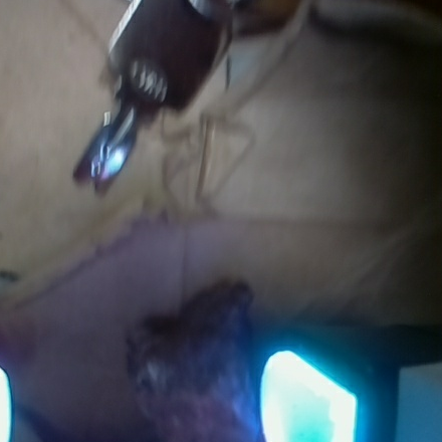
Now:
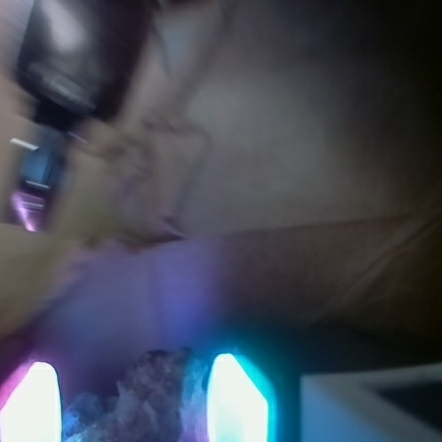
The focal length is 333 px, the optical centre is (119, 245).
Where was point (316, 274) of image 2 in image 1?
[320, 262]
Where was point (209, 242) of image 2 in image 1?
[239, 222]
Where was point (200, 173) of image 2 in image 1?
[241, 165]
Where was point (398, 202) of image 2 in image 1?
[393, 213]
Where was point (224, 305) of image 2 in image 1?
[242, 276]
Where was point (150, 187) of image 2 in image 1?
[200, 170]
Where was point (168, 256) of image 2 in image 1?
[204, 229]
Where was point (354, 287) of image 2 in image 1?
[349, 277]
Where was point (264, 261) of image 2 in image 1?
[280, 244]
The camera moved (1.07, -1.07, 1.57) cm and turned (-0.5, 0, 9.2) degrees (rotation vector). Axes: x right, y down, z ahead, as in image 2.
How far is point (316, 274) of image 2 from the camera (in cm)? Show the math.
Same point in image 1: (320, 262)
Lens distortion: too large to triangulate
Depth by eye ≈ 6.7 cm
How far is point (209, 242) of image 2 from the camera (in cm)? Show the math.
Same point in image 1: (239, 222)
Lens distortion: small
With the camera's turn undone = (239, 222) rotated by (0.5, 0, -9.2) degrees = (234, 200)
Parallax in y = 200 − 242 = -42 px
Pixels from centre = 200 − 245 = -45 px
Depth = (focal length × move down − pixels from centre × move ahead) ÷ parallax = (333 × (-1.07) − (-45) × 1.57) ÷ (-42) = (-356.31 − (-70.65)) ÷ (-42) = -285.66 ÷ (-42) = 6.8 cm
